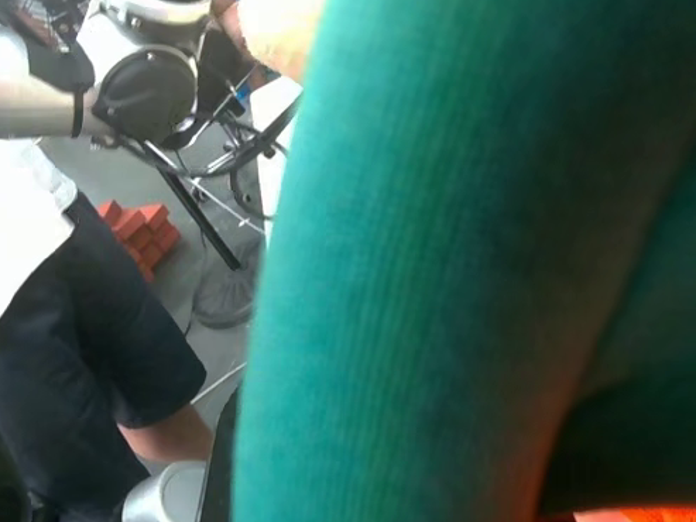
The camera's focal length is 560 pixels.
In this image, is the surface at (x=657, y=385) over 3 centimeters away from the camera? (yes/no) yes
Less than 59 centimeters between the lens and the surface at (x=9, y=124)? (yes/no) yes
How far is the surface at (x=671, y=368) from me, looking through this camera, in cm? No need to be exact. 7
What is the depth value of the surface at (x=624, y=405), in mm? 73
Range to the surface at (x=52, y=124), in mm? 323
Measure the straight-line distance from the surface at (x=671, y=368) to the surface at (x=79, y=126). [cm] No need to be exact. 35
